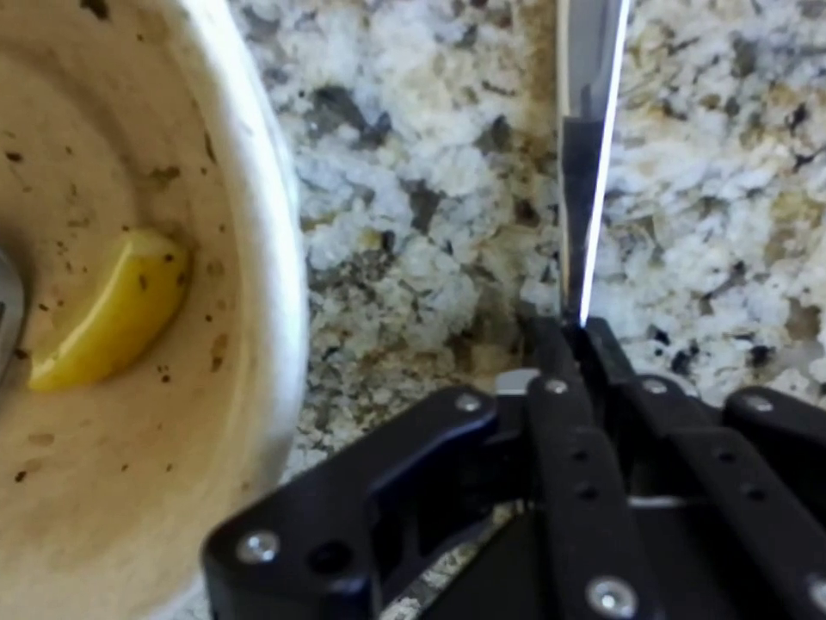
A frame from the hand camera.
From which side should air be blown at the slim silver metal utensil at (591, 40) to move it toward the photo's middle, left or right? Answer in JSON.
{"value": "right"}
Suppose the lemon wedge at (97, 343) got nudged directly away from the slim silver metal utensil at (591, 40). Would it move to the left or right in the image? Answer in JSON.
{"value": "left"}
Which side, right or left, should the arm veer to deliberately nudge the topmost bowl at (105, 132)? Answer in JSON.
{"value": "left"}
